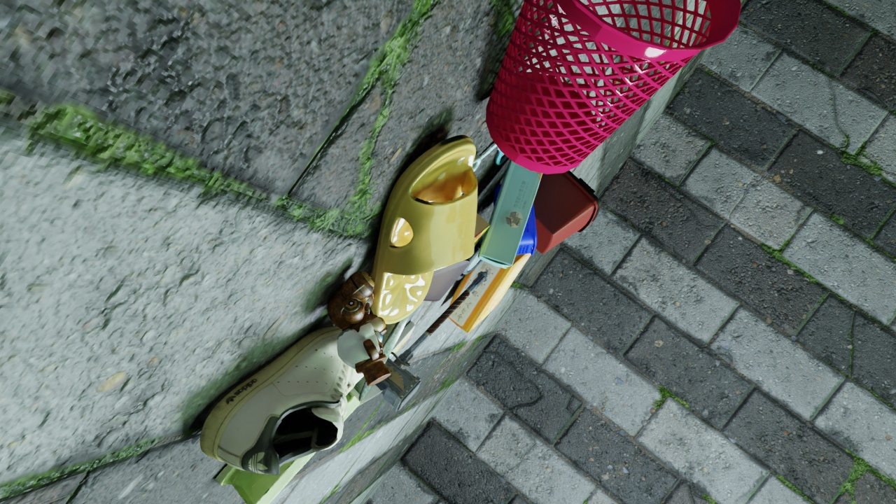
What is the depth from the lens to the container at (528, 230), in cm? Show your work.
Edge pixels: (498, 183), (529, 254)
Real size across the line of sight ≈ 12.7 cm
Size in pixels = √((529 - 498)² + (254 - 183)²) = 77 px
Focal length ≈ 640 px
Distance from the camera = focal length × real size / size in pixels = 640 × 12.7 / 77 = 105.6 cm
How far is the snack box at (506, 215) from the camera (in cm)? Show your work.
Edge pixels: (528, 169), (497, 267)
Real size across the line of sight ≈ 15.2 cm
Size in pixels = √((528 - 497)² + (267 - 169)²) = 103 px
Distance from the camera = focal length × real size / size in pixels = 640 × 15.2 / 103 = 94.4 cm
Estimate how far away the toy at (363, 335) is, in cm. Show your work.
Edge pixels: (347, 278), (374, 384)
Real size across the line of sight ≈ 11.9 cm
Size in pixels = √((374 - 347)² + (384 - 278)²) = 109 px
Distance from the camera = focal length × real size / size in pixels = 640 × 11.9 / 109 = 69.9 cm
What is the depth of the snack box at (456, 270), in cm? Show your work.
Edge pixels: (487, 222), (427, 300)
Real size across the line of sight ≈ 14.2 cm
Size in pixels = √((487 - 427)² + (300 - 222)²) = 98 px
Distance from the camera = focal length × real size / size in pixels = 640 × 14.2 / 98 = 92.7 cm
